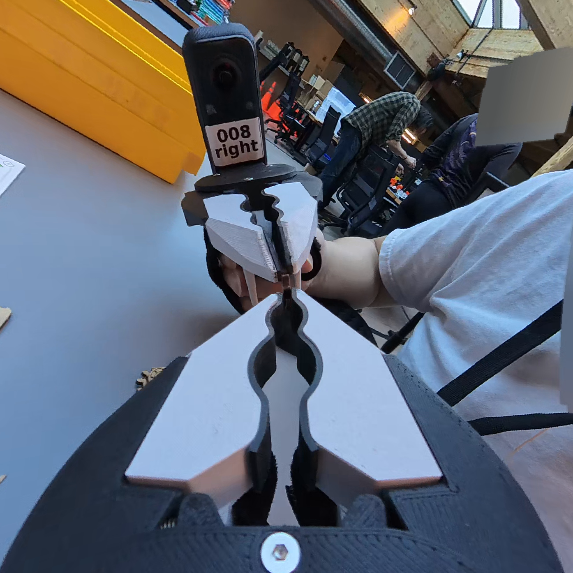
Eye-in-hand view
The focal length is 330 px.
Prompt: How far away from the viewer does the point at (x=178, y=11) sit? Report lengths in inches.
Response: 90

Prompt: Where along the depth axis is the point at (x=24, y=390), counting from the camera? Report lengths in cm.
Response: 15

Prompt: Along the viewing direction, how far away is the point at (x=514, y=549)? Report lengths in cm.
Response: 5

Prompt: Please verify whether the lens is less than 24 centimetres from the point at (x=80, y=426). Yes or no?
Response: Yes

